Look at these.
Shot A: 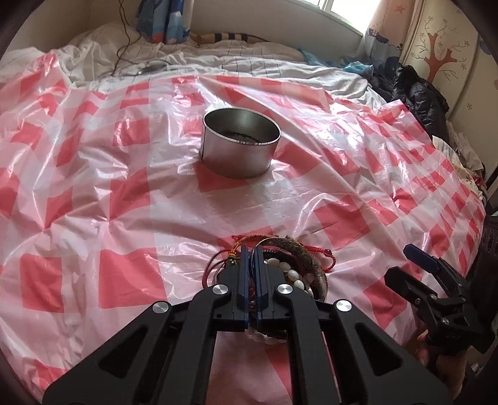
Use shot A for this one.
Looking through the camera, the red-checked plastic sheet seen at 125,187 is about 0.188 m away.
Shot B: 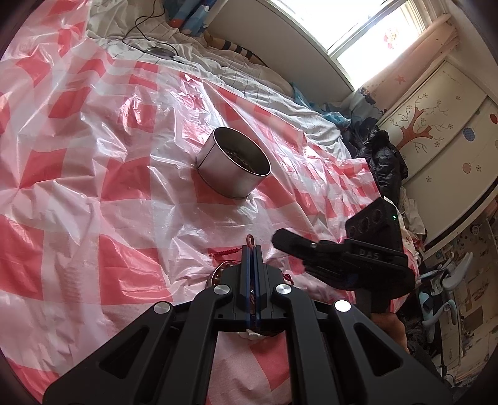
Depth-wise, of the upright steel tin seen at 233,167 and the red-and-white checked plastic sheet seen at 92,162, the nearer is the red-and-white checked plastic sheet.
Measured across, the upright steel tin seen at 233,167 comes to 0.090 m.
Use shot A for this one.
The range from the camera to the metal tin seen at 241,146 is 0.195 m.
